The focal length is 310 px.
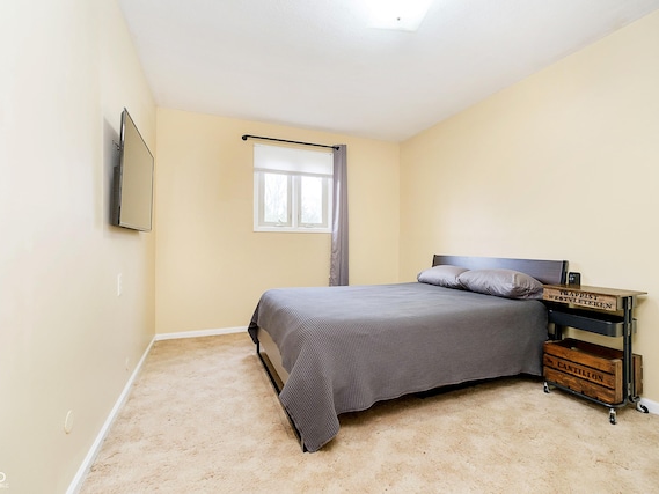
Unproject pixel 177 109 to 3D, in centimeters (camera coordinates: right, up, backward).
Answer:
(-175, 160, -374)

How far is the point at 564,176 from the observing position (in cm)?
251

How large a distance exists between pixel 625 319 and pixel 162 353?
3836mm

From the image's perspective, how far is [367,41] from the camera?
7.77 ft

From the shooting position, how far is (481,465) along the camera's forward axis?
1.49m

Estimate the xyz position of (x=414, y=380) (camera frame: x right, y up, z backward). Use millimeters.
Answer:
(539, -840, -1960)

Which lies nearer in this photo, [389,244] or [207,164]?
[207,164]

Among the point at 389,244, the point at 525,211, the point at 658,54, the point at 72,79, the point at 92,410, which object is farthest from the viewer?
the point at 389,244

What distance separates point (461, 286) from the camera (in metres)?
2.97

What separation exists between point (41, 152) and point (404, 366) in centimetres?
197

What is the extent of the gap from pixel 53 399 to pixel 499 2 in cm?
308

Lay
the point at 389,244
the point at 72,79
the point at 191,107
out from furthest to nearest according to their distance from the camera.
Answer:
the point at 389,244 → the point at 191,107 → the point at 72,79

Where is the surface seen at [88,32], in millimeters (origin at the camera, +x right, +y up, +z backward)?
(-1151, 1029, -1567)

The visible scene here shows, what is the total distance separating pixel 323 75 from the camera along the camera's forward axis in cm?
290

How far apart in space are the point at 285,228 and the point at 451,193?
216cm

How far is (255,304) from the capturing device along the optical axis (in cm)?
407

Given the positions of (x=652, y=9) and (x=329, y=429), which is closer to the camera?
(x=329, y=429)

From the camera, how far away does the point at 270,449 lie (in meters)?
1.66

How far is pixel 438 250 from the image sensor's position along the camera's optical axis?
3.95m

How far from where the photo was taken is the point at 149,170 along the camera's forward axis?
2685 millimetres

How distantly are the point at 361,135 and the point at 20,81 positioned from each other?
155 inches

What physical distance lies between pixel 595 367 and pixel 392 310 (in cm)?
134

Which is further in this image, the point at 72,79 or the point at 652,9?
the point at 652,9
